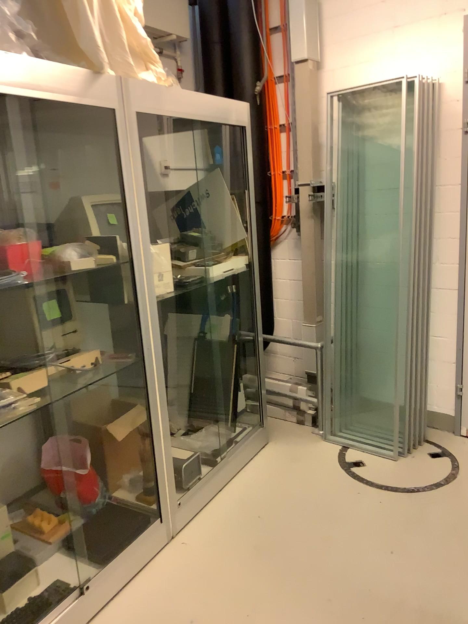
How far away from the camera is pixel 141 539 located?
2215 millimetres

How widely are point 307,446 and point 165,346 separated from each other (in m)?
1.07

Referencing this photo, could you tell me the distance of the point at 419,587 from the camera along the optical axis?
199 cm

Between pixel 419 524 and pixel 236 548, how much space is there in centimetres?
83

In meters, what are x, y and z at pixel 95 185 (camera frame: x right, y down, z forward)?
(-0.78, -0.68, 2.94)

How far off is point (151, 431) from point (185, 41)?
8.27 ft

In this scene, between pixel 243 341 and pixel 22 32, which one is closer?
pixel 22 32

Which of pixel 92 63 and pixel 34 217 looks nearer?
pixel 92 63

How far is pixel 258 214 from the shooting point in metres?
3.60

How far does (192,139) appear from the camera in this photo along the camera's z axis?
2.84 meters

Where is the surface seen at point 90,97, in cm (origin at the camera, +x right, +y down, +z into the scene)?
(-51, -74, 186)

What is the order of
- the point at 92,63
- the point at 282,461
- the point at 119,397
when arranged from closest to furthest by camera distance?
the point at 92,63, the point at 119,397, the point at 282,461

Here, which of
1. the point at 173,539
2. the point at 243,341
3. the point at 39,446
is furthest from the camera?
the point at 243,341

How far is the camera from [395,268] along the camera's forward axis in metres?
3.09

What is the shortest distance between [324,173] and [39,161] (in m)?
1.69

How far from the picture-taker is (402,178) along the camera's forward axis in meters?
2.76

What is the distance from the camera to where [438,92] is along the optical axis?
9.25 feet

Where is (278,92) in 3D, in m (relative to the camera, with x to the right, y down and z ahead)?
(0.30, -1.42, 3.47)

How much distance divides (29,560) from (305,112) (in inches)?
115

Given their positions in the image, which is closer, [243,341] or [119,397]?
[119,397]

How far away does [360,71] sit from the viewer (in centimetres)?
307

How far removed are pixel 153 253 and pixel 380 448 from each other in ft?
5.74

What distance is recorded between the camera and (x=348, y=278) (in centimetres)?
323
